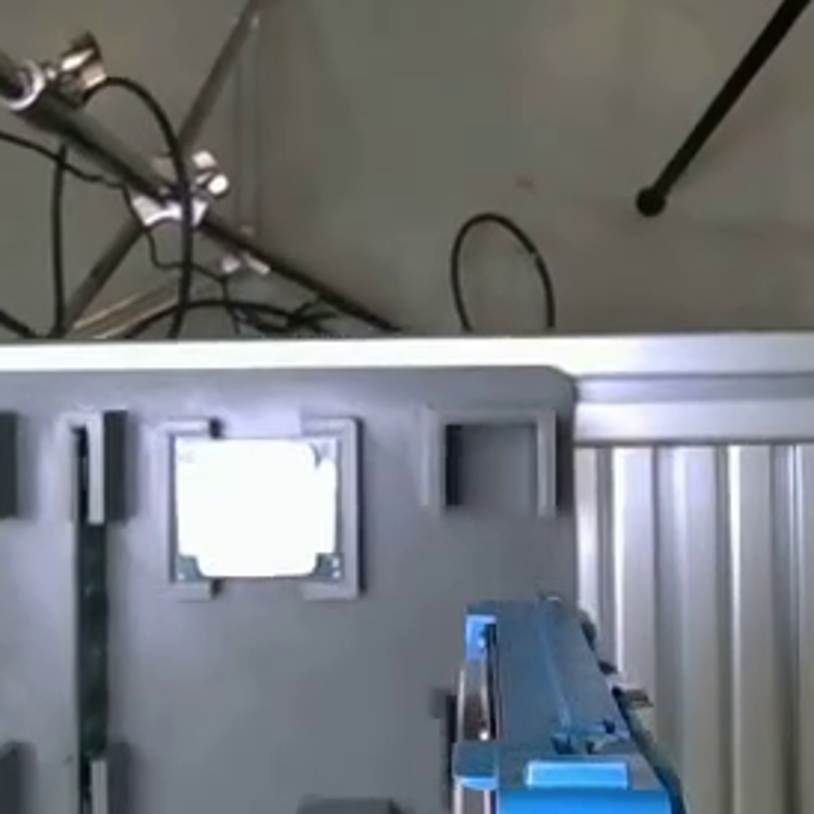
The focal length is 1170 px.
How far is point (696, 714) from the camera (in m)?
0.395
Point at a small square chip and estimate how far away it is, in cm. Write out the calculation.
Position in the image: (251, 509)
Edge pixels: (176, 508), (337, 508)
Size in the image = 337 - 176 = 161 px
Physical size ≈ 5.1 cm
Depth = focal length * physical size / size in the image = 1170 * 5.1 / 161 = 37.1 cm
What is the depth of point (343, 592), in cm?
37.7
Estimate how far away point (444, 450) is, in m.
0.367
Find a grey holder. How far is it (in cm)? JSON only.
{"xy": [259, 711], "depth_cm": 38.7}
